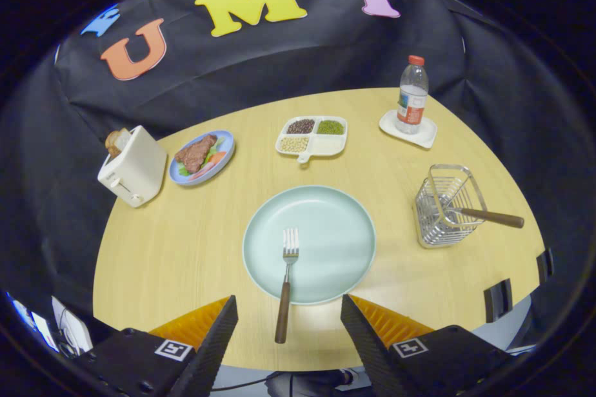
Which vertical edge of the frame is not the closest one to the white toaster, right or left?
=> Right.
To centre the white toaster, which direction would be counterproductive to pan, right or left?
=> Right.
